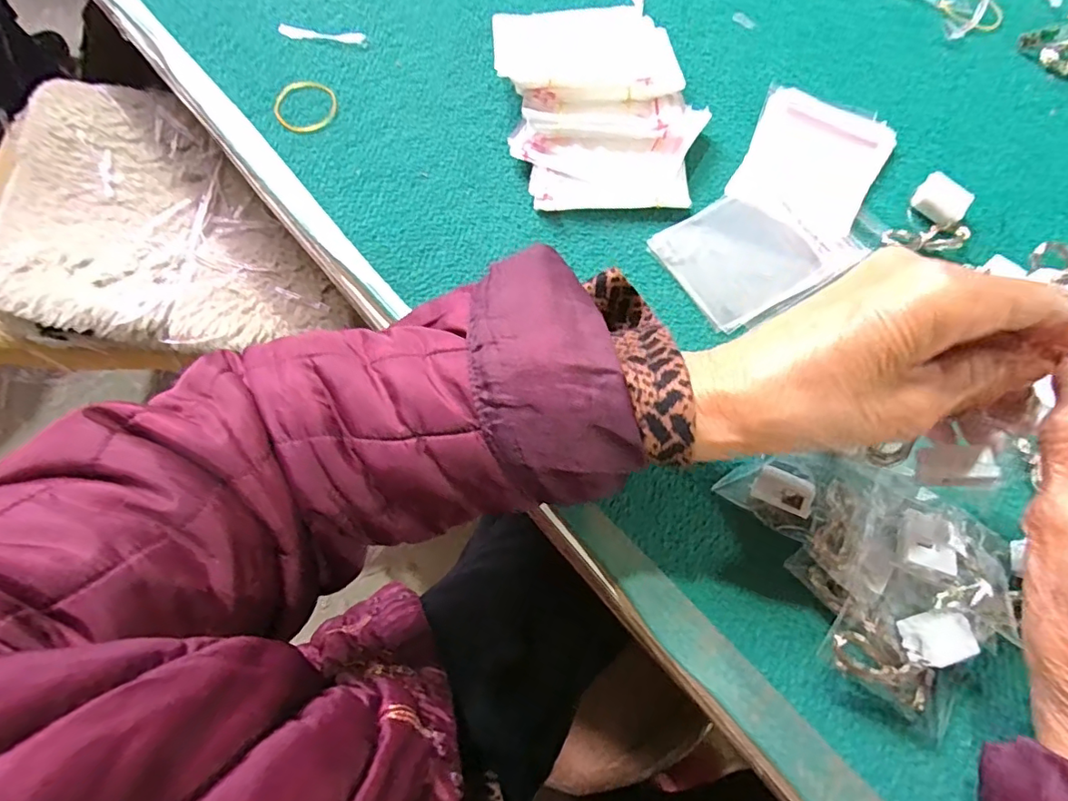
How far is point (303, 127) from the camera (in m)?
0.364
